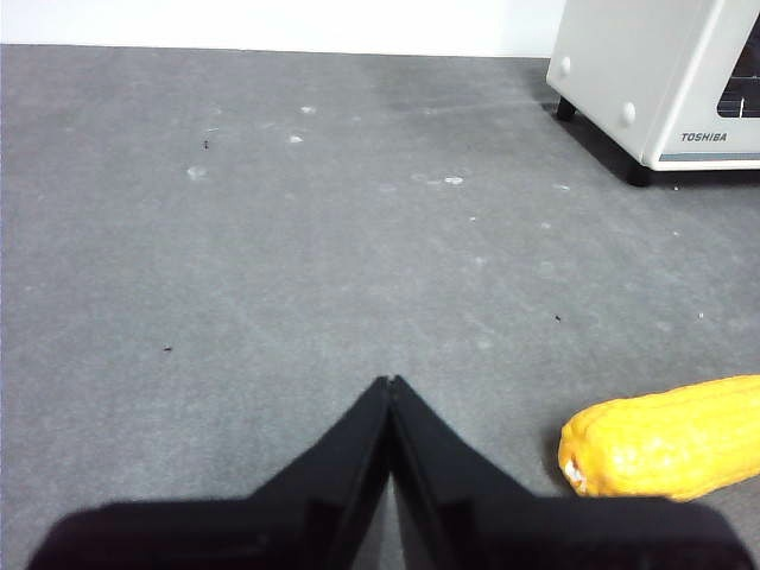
Please state the horizontal and vertical adjustment that aligns the gripper's axis with the oven seen at [647, 83]. I need it in cm. A rough figure will do. Don't use digits. -> Right by twenty centimetres and up by seven centimetres
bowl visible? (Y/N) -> N
